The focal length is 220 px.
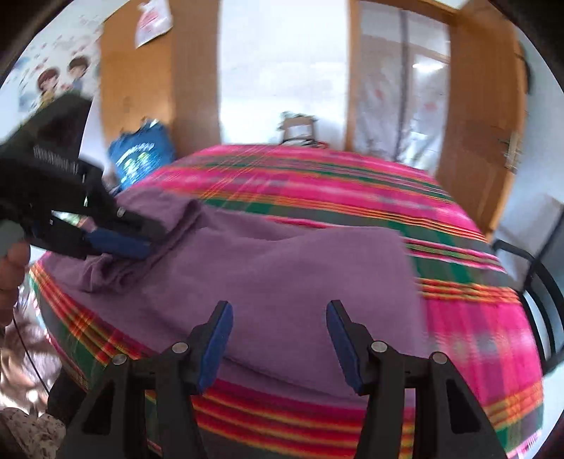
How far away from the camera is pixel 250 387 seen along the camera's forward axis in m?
0.11

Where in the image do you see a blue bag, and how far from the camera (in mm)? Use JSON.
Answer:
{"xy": [141, 159], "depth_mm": 706}

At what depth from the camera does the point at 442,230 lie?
26.5 cm

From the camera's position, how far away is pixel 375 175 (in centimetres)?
45.1

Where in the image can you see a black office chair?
(539, 282)

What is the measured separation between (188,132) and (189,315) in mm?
1351

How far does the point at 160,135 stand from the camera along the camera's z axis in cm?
73.7

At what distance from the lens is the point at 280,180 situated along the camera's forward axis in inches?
15.43

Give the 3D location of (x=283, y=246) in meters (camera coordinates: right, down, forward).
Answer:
(0.003, -0.002, 0.185)

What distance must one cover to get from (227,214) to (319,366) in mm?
192

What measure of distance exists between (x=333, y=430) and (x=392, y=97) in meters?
1.89

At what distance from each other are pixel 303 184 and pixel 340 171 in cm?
13.6

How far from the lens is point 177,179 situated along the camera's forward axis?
0.43 metres

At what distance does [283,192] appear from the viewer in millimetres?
345

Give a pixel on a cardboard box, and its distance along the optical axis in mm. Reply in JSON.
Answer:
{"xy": [300, 129], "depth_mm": 1236}

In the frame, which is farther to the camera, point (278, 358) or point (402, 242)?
point (402, 242)

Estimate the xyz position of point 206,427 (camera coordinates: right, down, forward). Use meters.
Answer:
(-0.045, 0.108, 0.092)

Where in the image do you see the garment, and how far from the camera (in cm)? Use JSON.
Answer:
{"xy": [289, 272], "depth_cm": 15.9}

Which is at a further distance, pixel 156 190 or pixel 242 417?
pixel 156 190

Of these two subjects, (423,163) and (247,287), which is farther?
(423,163)

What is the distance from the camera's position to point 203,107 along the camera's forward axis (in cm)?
117.6
